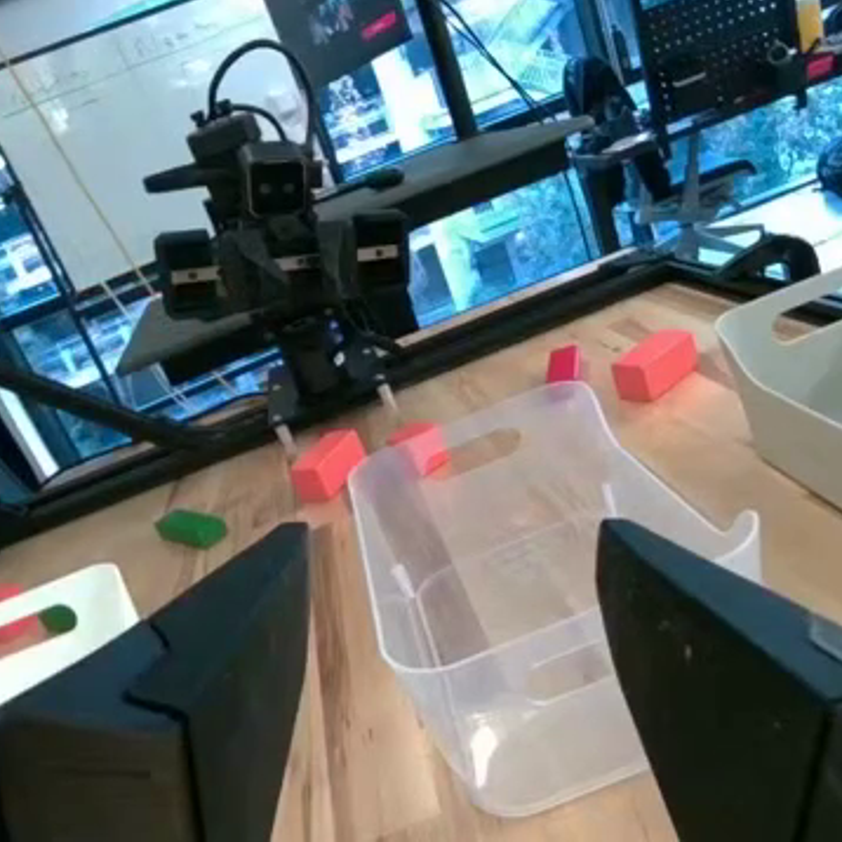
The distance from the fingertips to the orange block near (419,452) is 33 cm.
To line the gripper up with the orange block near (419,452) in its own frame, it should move 1 cm right and 11 cm down.
